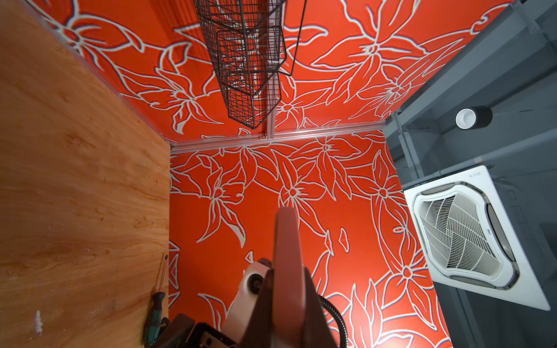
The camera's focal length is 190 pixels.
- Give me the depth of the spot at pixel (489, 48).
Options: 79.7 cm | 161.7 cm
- 161.7 cm
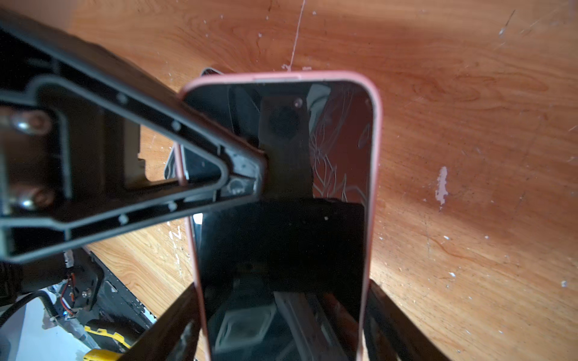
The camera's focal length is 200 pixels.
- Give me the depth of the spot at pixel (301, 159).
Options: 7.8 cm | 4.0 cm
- 7.8 cm
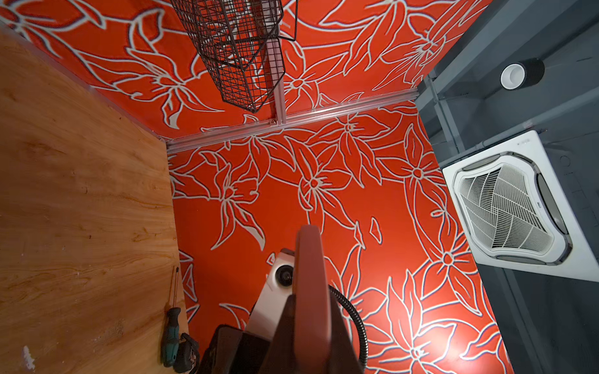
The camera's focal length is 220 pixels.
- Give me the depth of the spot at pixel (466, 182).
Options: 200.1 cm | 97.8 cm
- 200.1 cm
